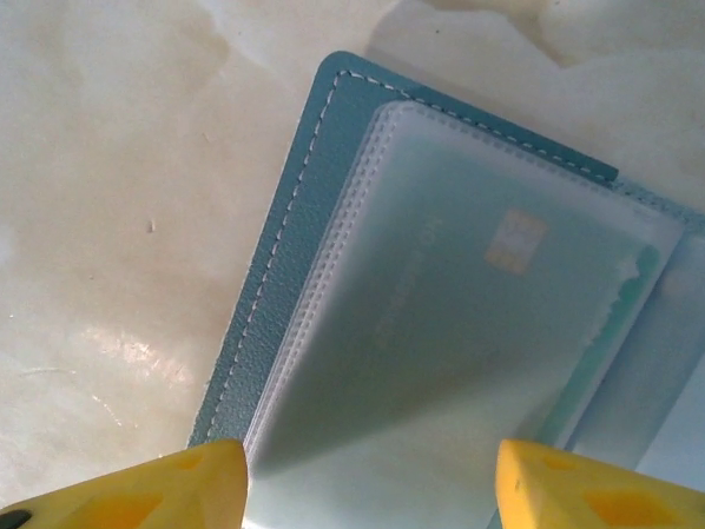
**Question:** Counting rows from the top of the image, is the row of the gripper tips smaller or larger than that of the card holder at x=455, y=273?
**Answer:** larger

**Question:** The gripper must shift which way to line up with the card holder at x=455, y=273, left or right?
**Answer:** right

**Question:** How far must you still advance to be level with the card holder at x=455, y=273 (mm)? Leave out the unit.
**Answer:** 13

